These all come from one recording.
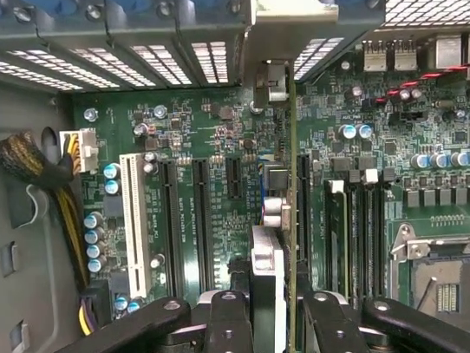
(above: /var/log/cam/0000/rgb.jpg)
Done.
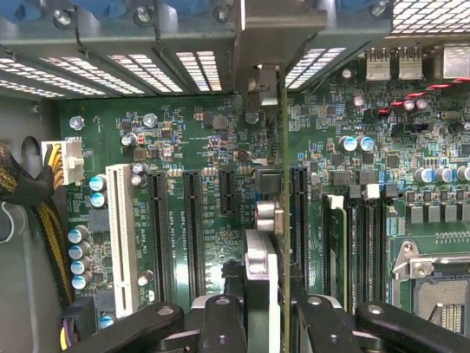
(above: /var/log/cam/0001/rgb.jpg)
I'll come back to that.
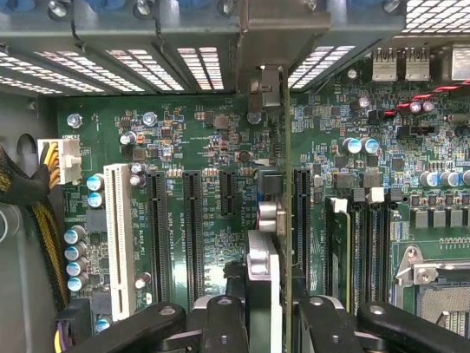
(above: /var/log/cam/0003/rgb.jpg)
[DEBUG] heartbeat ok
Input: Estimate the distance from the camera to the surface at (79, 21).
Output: About 8.2 cm.
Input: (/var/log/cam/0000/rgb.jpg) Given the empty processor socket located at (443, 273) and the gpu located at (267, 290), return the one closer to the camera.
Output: It's the gpu.
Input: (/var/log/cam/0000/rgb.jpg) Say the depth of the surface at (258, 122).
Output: Looks like 20.9 cm.
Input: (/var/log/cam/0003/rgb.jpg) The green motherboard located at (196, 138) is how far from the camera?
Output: I'd estimate 19.3 cm.
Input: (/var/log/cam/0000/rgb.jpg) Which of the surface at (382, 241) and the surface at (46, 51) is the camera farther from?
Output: The surface at (382, 241), it's more distant.
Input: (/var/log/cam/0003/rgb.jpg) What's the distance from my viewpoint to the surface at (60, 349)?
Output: 17.4 cm from the camera.
